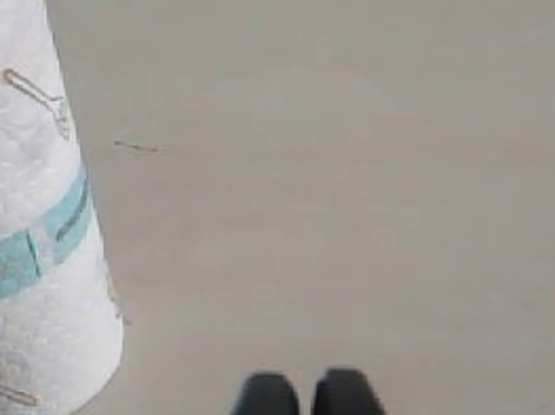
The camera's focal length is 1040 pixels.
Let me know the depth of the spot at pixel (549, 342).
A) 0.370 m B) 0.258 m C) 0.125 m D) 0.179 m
A
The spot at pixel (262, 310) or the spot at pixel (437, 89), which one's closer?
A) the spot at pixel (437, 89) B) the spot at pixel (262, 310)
B
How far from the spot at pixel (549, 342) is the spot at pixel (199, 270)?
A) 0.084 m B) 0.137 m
B
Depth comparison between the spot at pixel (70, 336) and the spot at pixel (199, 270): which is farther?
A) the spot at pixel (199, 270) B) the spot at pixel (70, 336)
A
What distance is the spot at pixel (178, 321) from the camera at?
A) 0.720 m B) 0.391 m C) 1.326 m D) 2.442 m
B
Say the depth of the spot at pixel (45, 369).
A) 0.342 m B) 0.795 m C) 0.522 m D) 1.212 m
A
